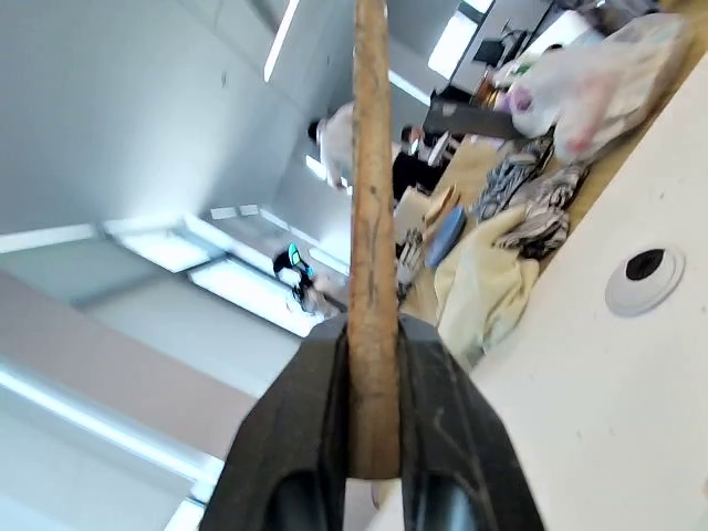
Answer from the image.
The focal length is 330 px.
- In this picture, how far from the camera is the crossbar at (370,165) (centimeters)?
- around 9.7 centimetres
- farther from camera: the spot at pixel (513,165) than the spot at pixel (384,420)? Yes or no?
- yes
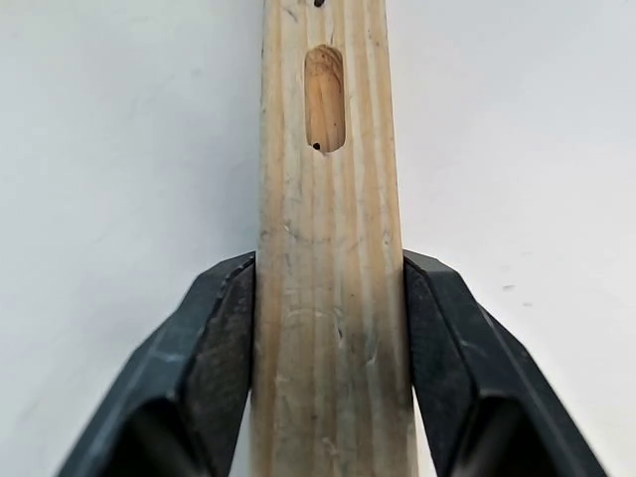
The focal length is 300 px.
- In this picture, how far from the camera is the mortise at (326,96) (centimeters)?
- around 9.5 centimetres
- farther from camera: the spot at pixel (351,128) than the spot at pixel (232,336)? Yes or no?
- yes
